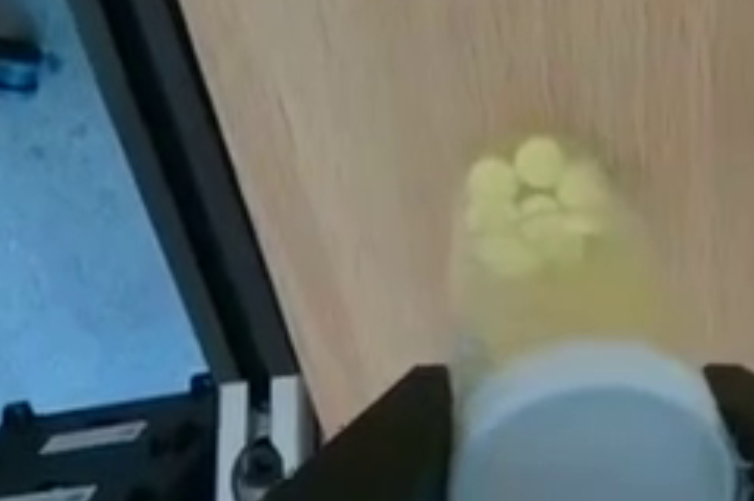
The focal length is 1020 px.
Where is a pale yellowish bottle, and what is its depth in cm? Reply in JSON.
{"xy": [596, 464], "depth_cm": 8.7}
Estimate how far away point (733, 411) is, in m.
0.10
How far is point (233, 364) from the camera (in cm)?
21.5
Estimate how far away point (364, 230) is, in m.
0.15
